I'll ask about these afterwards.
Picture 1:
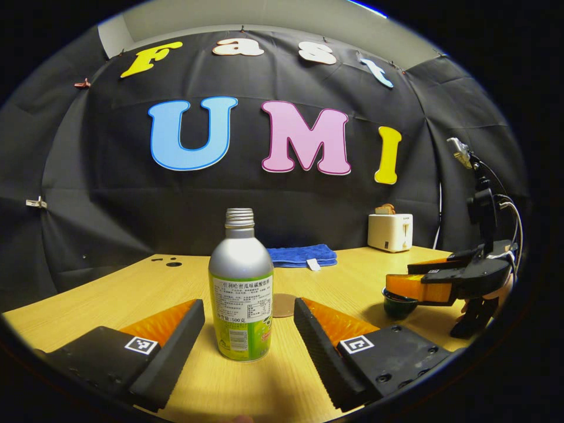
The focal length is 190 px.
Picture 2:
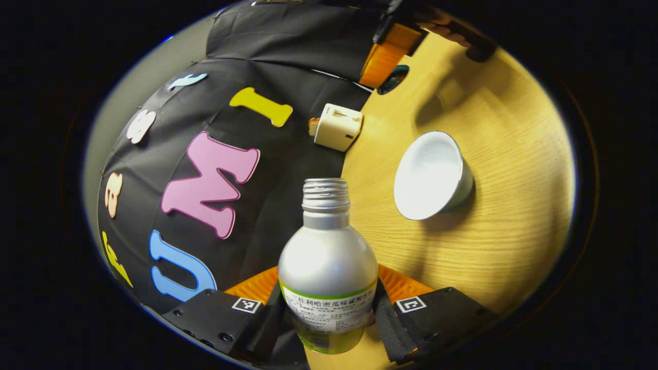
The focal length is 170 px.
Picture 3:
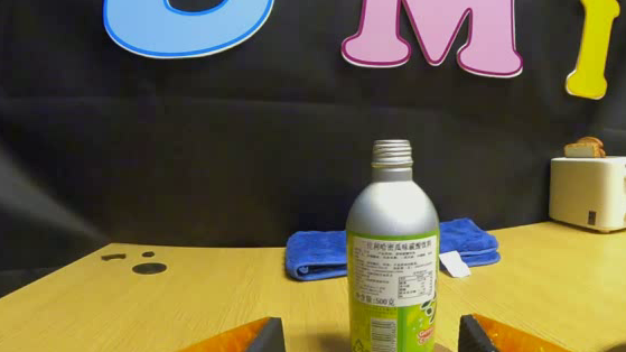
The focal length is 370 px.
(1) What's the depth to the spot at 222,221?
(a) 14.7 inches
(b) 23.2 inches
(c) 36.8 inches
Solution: (b) 23.2 inches
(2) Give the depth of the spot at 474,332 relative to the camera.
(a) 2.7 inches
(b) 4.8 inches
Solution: (b) 4.8 inches
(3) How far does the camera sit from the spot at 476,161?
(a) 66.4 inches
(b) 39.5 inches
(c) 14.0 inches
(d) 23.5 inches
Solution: (d) 23.5 inches
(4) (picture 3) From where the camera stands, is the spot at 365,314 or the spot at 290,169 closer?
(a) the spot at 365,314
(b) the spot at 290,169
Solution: (a) the spot at 365,314
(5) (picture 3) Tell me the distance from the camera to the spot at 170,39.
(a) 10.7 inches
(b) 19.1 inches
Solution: (b) 19.1 inches
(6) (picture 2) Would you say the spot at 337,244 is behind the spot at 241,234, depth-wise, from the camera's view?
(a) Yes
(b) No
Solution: (b) No
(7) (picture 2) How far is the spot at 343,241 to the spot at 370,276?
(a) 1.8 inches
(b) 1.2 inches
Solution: (b) 1.2 inches
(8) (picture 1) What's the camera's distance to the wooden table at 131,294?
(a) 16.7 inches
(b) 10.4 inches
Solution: (b) 10.4 inches
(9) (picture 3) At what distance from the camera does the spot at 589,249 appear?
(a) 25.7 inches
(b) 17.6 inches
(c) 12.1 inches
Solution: (b) 17.6 inches
